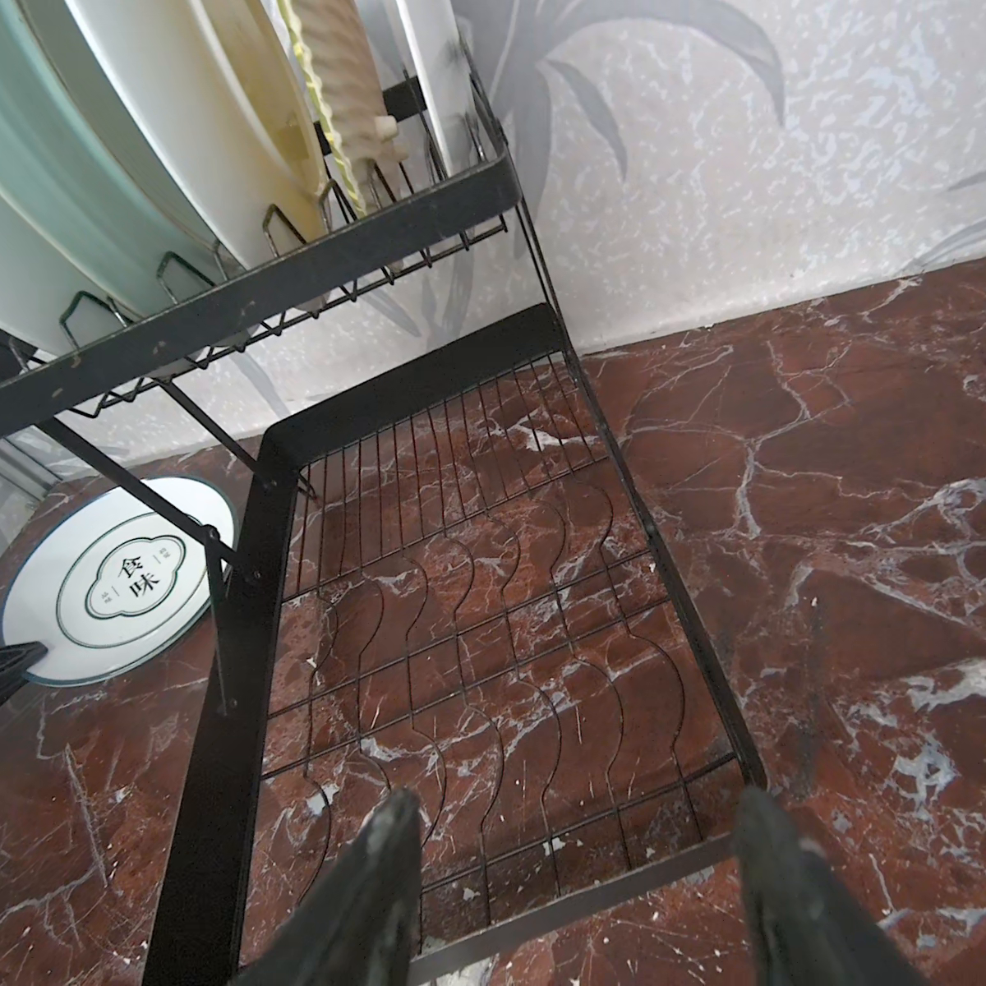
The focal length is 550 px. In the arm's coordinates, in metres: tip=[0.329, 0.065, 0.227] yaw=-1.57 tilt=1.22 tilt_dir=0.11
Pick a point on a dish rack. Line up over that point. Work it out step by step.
Dish rack: at (413, 474)
Where the gripper would land: (723, 956)
Offset right in the image ~ -0.223 m
Offset up in the image ~ 0.333 m
Image right, in the arm's axes = (cos(yaw), sin(yaw)) = (cos(-1.57), sin(-1.57)) = (0.001, -1.000)
Image up, in the arm's axes = (-sin(yaw), cos(yaw)) = (1.000, 0.001)
Move = offset right * image right + offset up * image up = -0.223 * (0.001, -1.000) + 0.333 * (1.000, 0.001) = (0.333, 0.223) m
Goal = tip + move = (0.329, 0.065) + (0.333, 0.223) = (0.662, 0.288) m
Distance to move = sqrt(0.333**2 + 0.223**2) = 0.401 m
Already lined up (within 0.02 m)? 0.401 >= 0.02, so no
